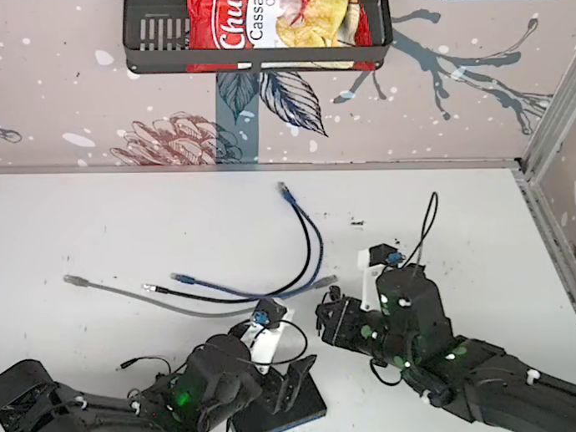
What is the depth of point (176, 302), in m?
1.041
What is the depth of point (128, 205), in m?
1.198
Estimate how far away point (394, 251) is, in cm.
81.7
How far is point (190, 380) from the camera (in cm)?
68.2
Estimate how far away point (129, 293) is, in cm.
104.9
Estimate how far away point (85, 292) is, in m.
1.061
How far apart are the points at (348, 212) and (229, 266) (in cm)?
27.1
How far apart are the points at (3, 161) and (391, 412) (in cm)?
89.9
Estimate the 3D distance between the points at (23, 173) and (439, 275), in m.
0.846
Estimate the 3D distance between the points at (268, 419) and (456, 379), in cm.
33.0
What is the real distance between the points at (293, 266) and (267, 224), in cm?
10.8
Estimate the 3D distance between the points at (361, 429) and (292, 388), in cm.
19.0
